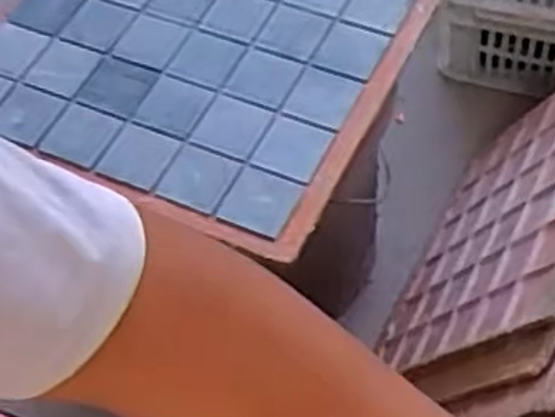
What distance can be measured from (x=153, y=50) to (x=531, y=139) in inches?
15.53

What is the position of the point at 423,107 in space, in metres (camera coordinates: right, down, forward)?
(0.182, -0.125, 1.129)

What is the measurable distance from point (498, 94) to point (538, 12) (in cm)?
15.6

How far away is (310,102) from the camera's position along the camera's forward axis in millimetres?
706

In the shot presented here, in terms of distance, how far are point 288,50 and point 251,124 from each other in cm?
7.4

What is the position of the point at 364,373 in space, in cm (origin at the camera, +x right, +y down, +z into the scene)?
(3.5, 6.5, 35.5)

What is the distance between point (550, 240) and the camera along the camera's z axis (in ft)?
2.33

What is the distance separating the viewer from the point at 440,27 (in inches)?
41.88

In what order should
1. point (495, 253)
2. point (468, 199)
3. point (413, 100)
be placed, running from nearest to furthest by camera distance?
point (495, 253)
point (468, 199)
point (413, 100)

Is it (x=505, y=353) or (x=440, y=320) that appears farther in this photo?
(x=440, y=320)

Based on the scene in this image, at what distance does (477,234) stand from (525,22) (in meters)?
0.27

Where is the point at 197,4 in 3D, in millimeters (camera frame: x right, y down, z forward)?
(-65, -167, 764)

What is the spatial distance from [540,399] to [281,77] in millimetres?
314

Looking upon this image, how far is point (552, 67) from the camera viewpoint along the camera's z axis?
1052 millimetres

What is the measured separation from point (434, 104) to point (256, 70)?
1.476 ft

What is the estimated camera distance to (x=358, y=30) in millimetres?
736

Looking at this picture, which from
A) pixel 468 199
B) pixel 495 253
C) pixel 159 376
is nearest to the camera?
pixel 159 376

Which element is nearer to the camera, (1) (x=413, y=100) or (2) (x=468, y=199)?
(2) (x=468, y=199)

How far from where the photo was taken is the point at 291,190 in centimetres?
66.8

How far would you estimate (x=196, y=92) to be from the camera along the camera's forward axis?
0.72m

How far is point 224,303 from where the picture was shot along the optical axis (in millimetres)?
350

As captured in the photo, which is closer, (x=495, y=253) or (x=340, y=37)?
(x=340, y=37)

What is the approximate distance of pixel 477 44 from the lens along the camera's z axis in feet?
3.50
